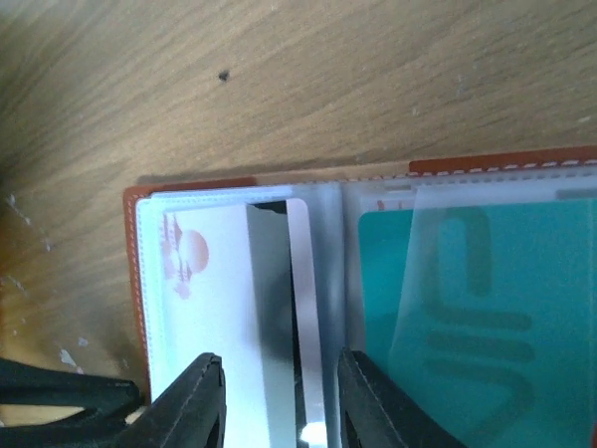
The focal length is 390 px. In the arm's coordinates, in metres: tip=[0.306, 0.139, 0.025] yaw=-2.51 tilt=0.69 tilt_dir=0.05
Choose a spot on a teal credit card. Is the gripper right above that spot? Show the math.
Teal credit card: at (481, 316)
Spot straight below the gripper: (296, 364)
Offset right in the picture: about 0.042 m
Offset up in the picture: about 0.018 m
Picture right, in the arm's axes = (cos(yaw), sin(yaw)) = (cos(-2.51), sin(-2.51)) = (-0.807, -0.590)
Picture up, in the arm's axes = (-sin(yaw), cos(yaw)) = (0.590, -0.807)
Move = offset right * picture right + offset up * picture up = 0.042 * (-0.807, -0.590) + 0.018 * (0.590, -0.807) = (-0.023, -0.039) m
New position = tip + move = (0.306, 0.139) + (-0.023, -0.039) = (0.283, 0.100) m
Distance to move = sqrt((-0.023)^2 + (-0.039)^2) = 0.045 m
Lined up (within 0.02 m)? 0.045 >= 0.02, so no
